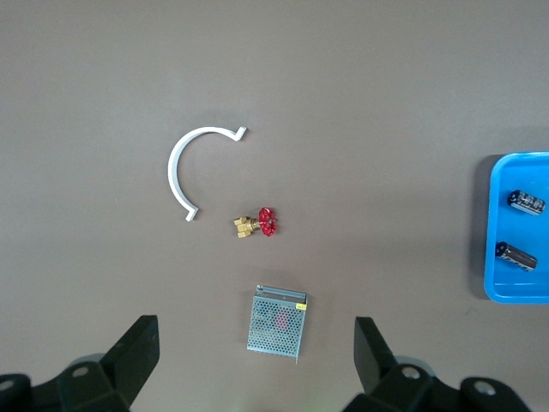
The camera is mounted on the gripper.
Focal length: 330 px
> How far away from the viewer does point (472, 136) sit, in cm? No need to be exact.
57
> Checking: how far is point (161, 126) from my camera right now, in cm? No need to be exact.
62
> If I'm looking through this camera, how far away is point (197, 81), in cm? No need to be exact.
60
